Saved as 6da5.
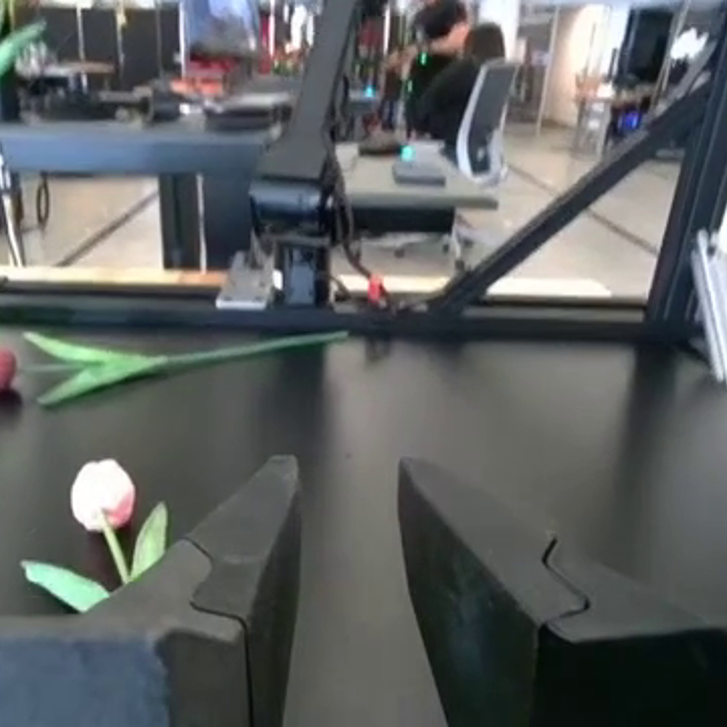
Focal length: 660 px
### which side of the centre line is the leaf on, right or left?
left

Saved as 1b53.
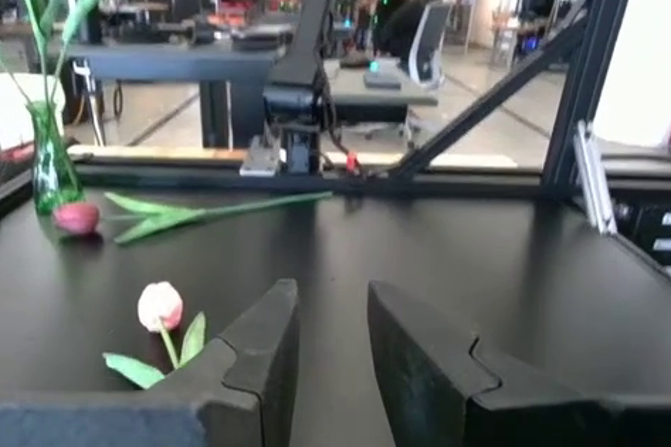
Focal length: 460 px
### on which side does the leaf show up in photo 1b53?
left

